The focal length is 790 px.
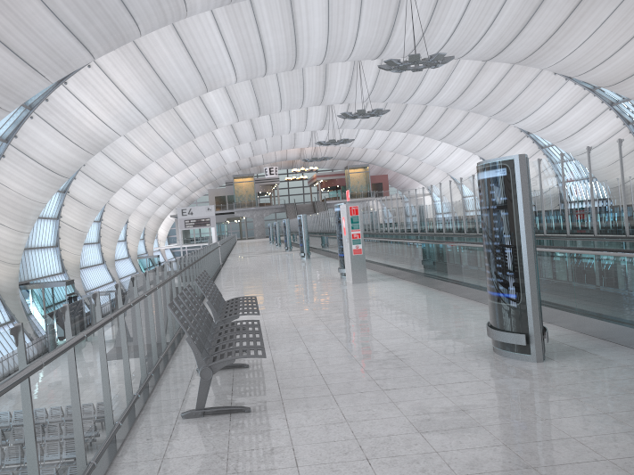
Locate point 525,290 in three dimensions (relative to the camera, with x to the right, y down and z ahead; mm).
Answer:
(1883, 482, 7223)

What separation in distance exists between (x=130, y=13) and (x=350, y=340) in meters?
23.3

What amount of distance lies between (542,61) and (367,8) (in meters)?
13.7

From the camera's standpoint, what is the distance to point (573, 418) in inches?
207

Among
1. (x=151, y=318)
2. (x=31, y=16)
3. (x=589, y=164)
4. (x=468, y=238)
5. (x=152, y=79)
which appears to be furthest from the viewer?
(x=152, y=79)

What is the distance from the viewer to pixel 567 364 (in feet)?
23.0

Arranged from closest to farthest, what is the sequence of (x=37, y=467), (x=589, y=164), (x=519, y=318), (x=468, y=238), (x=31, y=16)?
1. (x=37, y=467)
2. (x=519, y=318)
3. (x=589, y=164)
4. (x=468, y=238)
5. (x=31, y=16)

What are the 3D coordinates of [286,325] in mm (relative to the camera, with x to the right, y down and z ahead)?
(-437, 1264, 11343)

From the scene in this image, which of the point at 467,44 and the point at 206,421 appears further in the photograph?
the point at 467,44

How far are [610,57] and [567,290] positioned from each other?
4396 cm

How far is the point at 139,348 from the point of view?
294 inches

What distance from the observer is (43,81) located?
30.9 metres

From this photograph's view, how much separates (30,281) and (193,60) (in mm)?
20842

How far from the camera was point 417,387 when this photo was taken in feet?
21.5

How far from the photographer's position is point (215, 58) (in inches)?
1784

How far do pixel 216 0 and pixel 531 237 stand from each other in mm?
27263

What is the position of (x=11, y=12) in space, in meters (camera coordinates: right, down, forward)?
(-10.24, -7.55, 26.03)

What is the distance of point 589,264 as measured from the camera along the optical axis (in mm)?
8501

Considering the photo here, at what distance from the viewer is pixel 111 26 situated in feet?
96.9

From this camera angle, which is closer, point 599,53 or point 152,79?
point 152,79

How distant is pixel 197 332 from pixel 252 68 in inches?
1703

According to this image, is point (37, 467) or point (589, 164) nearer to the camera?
point (37, 467)

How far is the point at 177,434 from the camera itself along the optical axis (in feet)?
18.5
